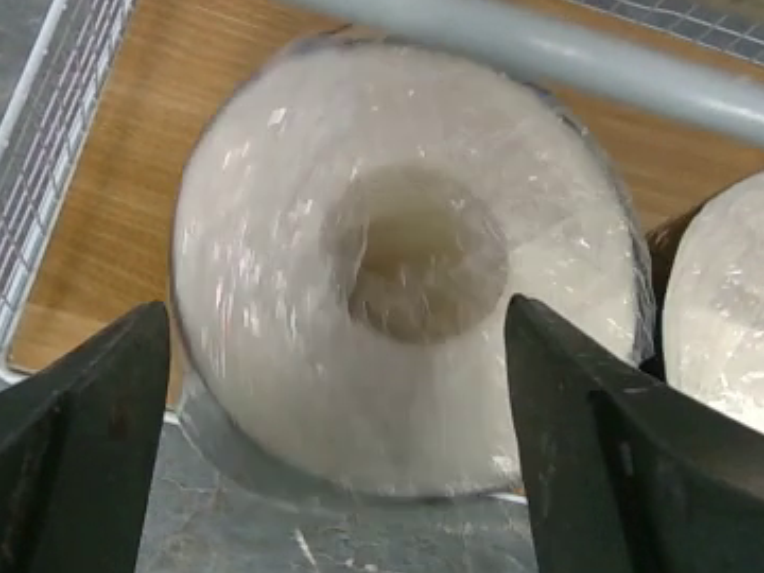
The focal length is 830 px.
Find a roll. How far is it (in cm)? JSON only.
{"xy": [385, 185], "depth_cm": 17.0}
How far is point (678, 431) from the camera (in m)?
0.087
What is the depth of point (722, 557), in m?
0.066
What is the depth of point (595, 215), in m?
0.171
